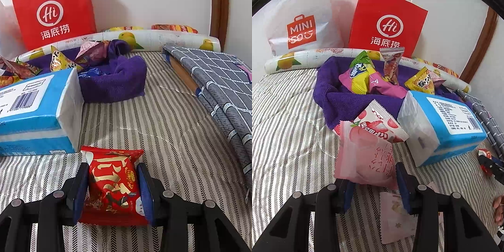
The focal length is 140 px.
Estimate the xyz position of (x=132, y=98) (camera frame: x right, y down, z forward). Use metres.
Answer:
(0.009, -0.039, 0.202)

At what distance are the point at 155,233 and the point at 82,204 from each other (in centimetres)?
6.1

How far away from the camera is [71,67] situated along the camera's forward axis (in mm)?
225

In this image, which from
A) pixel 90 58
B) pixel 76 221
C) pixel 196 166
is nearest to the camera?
pixel 76 221

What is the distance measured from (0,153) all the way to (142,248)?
0.190m

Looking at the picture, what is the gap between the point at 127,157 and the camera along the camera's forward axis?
0.111 meters

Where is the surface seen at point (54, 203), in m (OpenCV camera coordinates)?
(-0.038, 0.043, 0.063)

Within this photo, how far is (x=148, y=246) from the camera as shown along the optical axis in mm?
79

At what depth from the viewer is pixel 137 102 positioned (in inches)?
7.70

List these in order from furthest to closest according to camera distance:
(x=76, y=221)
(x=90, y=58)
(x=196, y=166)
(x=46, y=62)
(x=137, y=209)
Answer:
(x=46, y=62) → (x=90, y=58) → (x=196, y=166) → (x=137, y=209) → (x=76, y=221)

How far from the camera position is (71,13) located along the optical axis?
285 mm

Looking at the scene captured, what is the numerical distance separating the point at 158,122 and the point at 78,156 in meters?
0.097

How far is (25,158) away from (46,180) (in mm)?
45

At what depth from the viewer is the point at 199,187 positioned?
109 mm

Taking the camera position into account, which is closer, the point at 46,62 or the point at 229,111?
the point at 229,111

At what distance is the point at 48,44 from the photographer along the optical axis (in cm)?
34.1

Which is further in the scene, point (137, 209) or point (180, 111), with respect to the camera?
point (180, 111)

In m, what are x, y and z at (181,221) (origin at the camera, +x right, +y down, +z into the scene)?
(0.028, 0.045, 0.055)

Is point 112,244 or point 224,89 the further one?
point 224,89

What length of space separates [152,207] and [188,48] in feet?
1.106

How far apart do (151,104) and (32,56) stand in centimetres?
35.1

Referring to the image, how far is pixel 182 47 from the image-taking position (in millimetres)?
278

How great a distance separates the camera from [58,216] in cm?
5.7
